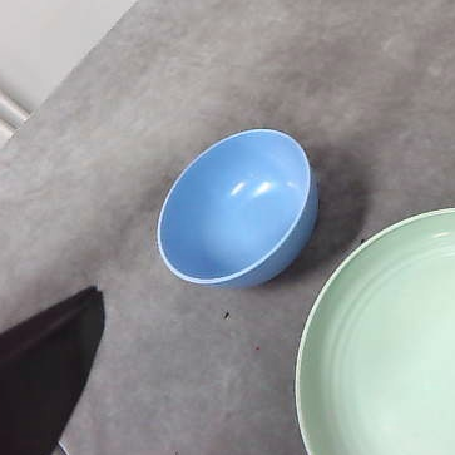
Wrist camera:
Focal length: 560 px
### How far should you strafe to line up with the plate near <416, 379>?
Right 6.4cm

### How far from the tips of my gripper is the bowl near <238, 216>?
Approx. 36.0cm

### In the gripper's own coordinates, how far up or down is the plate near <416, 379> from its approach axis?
Down 17.3cm

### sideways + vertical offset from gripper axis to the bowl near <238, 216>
Left 6.1cm and down 13.9cm

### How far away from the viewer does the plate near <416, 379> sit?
Approx. 34.5cm

